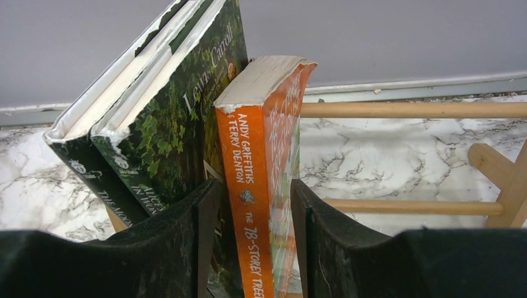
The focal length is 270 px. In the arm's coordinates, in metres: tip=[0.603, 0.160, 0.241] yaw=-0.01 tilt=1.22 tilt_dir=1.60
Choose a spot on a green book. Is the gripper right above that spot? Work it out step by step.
Green book: at (156, 138)
Going straight down, the gripper lands at: (253, 183)
Error right in the image ≈ -0.027 m
Error up in the image ≈ 0.005 m
Image right, in the arm's axes = (cos(yaw), sin(yaw)) = (cos(-0.01), sin(-0.01)) = (1.000, -0.010)
Image up, in the arm's axes = (-sin(yaw), cos(yaw)) = (0.010, 1.000)
Move = error right × image right + error up × image up = -0.027 × (1.000, -0.010) + 0.005 × (0.010, 1.000) = (-0.027, 0.005) m
New position = tip + move = (0.603, 0.160) + (-0.027, 0.005) = (0.576, 0.165) m
Distance to move = √((-0.027)² + 0.005²) = 0.027 m
Lined up (within 0.02 m)? 0.027 ≥ 0.02, so no
